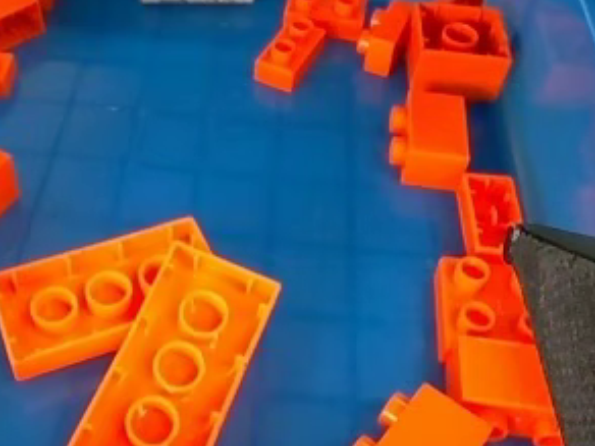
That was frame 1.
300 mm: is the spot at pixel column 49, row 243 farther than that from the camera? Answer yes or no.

no

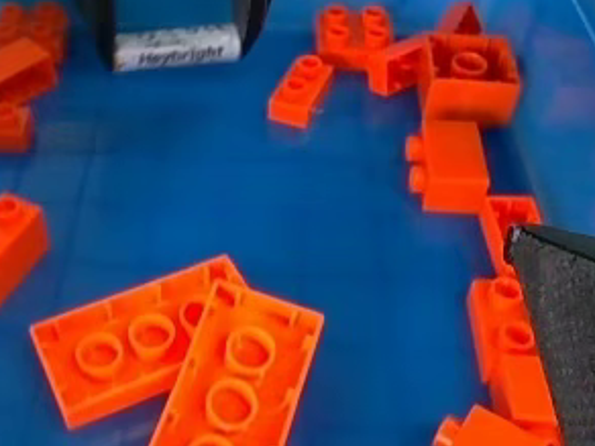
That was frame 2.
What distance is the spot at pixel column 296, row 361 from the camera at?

205 mm

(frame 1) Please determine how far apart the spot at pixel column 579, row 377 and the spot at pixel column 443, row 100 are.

189 mm

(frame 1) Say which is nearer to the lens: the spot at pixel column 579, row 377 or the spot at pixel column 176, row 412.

the spot at pixel column 579, row 377

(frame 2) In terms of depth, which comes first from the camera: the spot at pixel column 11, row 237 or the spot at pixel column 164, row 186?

the spot at pixel column 11, row 237

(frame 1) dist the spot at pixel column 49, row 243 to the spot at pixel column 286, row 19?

127 mm

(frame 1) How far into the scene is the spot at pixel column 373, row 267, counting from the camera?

241 mm

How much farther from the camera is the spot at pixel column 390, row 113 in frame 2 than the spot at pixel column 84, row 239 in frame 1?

67 mm

